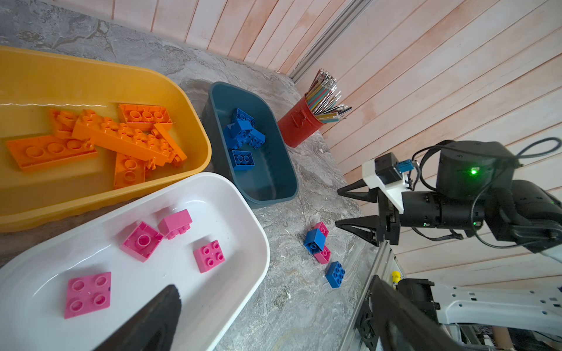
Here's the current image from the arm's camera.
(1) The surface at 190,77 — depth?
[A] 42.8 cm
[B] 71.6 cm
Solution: [A] 42.8 cm
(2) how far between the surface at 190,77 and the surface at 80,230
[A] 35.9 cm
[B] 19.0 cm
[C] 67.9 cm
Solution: [A] 35.9 cm
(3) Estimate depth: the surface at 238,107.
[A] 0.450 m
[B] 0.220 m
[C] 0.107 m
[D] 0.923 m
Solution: [A] 0.450 m
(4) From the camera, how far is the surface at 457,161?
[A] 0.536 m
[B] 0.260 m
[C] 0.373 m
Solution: [B] 0.260 m
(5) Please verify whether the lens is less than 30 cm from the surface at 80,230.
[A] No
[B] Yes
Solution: [B] Yes
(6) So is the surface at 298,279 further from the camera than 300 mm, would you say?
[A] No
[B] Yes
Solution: [B] Yes
